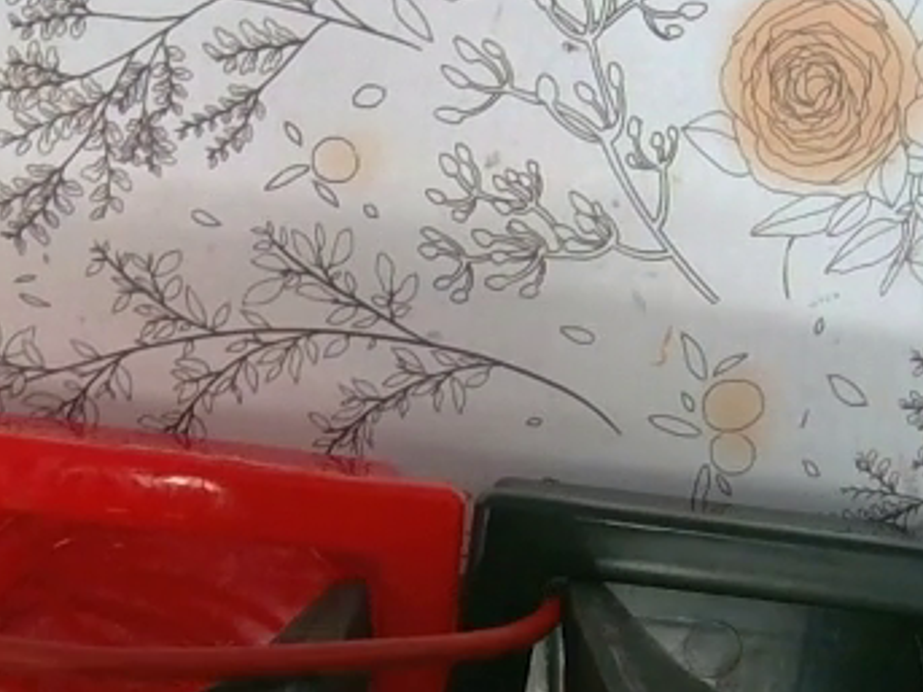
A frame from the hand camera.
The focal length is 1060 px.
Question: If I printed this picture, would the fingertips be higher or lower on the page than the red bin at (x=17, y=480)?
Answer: The fingertips are lower in the picture.

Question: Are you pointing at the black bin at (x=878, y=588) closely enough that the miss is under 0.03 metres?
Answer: No.

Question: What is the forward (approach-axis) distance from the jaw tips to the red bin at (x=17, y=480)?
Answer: I'd say 0.007 metres.

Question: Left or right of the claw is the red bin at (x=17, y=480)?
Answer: I'm going with left.

